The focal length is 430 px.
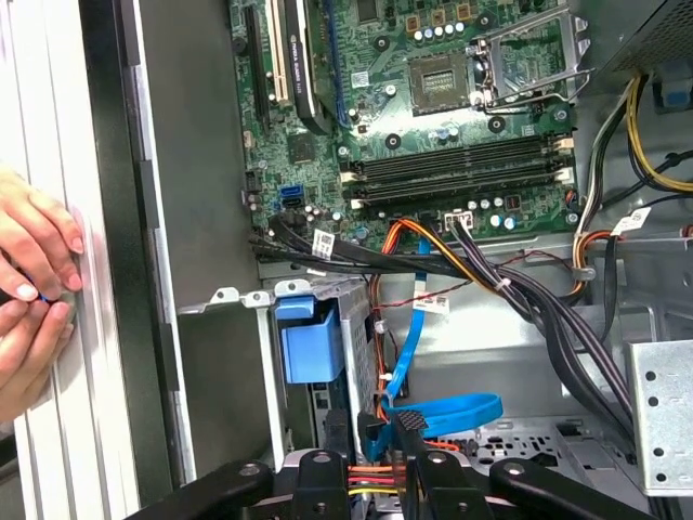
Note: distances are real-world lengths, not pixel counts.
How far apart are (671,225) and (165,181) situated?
326mm

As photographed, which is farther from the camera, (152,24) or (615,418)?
(152,24)

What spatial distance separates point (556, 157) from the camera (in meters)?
0.294

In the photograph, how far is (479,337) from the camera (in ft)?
1.092

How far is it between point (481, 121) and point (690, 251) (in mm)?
171

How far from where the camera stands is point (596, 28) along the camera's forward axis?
0.258 m

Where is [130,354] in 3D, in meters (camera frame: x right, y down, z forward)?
(-0.098, 0.041, 0.196)

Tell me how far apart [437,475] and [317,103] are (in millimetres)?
235

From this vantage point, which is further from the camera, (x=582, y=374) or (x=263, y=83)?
(x=263, y=83)

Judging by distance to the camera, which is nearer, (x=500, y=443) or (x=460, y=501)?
(x=460, y=501)

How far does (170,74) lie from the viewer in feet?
0.803

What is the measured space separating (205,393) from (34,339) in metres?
0.222

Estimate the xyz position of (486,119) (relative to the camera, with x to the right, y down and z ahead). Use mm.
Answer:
(103, -105, 309)

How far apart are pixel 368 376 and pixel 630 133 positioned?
22.4 centimetres

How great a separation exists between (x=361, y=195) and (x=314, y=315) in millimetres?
137

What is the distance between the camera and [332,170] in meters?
0.333

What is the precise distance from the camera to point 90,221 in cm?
40.3

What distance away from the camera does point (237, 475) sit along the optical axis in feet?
0.344

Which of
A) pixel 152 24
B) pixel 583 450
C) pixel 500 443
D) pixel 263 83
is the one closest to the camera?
pixel 152 24

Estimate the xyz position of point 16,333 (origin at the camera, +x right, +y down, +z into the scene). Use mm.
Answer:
(-276, 58, 358)

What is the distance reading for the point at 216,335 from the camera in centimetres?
27.7

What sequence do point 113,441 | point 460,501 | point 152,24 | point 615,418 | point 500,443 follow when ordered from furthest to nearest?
point 113,441, point 500,443, point 152,24, point 615,418, point 460,501

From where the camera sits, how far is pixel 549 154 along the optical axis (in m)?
0.294
